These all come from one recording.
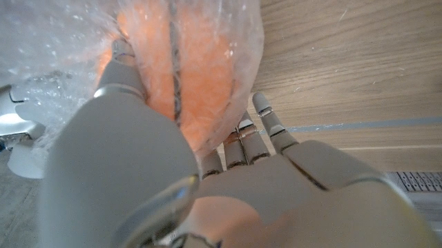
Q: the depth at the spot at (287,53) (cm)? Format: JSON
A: {"result_cm": 15.5}
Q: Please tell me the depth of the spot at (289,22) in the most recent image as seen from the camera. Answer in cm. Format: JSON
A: {"result_cm": 13.2}
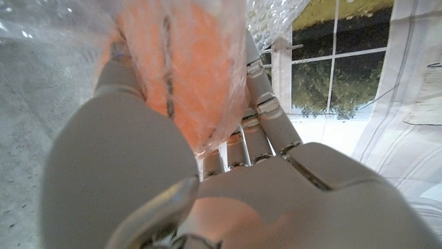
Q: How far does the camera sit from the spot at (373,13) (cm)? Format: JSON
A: {"result_cm": 26.1}
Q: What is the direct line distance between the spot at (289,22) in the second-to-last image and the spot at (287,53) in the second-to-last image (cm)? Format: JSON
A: {"result_cm": 2.8}
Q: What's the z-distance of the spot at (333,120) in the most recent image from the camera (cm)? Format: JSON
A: {"result_cm": 35.1}
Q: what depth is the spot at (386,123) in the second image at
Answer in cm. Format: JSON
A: {"result_cm": 32.1}
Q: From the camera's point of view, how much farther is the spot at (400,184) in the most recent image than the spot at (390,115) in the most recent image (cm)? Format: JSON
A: {"result_cm": 10.8}
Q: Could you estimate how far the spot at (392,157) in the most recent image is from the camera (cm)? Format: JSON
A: {"result_cm": 37.3}
